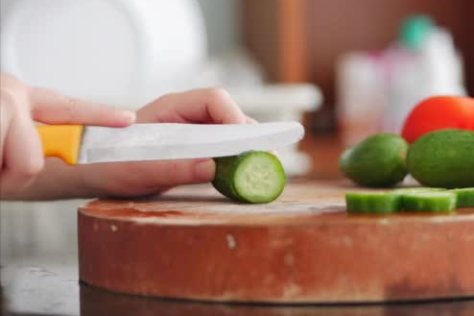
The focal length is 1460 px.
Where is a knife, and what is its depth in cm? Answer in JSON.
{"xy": [163, 141], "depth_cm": 78.9}
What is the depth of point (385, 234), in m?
0.703
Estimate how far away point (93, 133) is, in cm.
78.7
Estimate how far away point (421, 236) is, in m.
0.707
